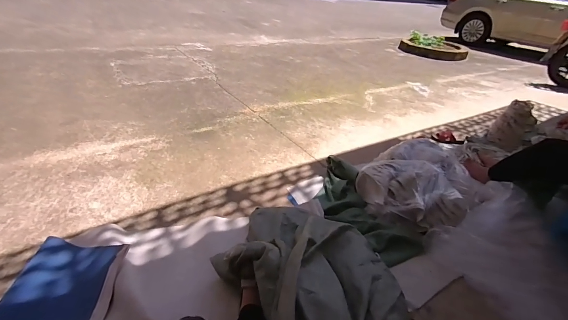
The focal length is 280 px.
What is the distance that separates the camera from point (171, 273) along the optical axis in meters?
1.01

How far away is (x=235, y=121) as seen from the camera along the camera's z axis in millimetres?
2167

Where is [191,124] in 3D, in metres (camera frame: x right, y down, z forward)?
(-0.672, -0.259, 2.068)

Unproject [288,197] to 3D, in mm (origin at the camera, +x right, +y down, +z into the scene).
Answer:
(25, 189, 1446)

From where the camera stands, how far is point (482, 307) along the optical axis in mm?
1055

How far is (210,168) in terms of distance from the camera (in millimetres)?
1621

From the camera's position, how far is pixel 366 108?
265.3 cm

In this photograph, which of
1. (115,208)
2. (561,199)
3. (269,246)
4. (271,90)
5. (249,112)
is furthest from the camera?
(271,90)

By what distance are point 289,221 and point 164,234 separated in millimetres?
526

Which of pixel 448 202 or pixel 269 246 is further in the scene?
pixel 448 202

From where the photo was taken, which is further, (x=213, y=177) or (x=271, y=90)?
(x=271, y=90)

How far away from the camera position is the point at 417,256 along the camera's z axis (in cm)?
119.7

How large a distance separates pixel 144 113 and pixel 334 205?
1.70 meters

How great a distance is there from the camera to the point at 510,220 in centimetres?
127.5

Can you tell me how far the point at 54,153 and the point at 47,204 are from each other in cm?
47.3

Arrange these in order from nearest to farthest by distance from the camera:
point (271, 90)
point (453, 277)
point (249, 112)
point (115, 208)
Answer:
point (453, 277) → point (115, 208) → point (249, 112) → point (271, 90)

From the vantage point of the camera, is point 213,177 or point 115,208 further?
point 213,177

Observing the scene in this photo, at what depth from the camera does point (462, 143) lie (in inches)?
82.90

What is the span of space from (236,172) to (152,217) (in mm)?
497

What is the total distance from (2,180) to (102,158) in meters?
0.43

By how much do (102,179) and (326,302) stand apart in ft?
4.22

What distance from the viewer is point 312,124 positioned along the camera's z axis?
226.1 cm

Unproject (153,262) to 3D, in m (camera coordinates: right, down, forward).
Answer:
(-0.468, 0.368, 1.020)
